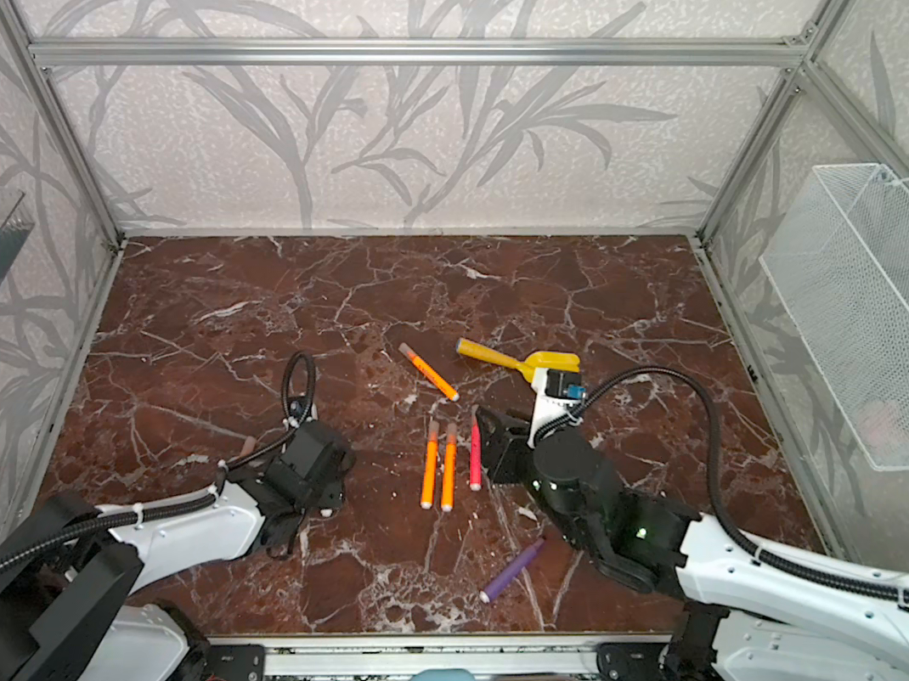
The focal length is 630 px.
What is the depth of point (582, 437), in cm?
60.7
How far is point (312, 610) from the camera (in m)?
0.805
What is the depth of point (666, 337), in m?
1.085
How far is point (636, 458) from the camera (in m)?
0.943
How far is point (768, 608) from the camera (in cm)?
52.5
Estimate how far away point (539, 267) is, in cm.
119.1
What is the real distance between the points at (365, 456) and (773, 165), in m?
0.865
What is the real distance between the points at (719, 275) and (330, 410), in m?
0.815
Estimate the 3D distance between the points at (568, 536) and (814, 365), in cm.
44.6
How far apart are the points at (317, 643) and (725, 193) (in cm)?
104.3
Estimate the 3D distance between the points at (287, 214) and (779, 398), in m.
0.947
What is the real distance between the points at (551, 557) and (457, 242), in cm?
59.9
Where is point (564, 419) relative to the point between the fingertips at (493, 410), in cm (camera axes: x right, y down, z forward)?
5.5, -1.6, -12.8
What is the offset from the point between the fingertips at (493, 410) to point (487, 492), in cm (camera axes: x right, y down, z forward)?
0.9, 13.8, 10.3
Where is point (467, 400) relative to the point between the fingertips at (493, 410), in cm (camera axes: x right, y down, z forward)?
-0.6, 2.3, 20.2
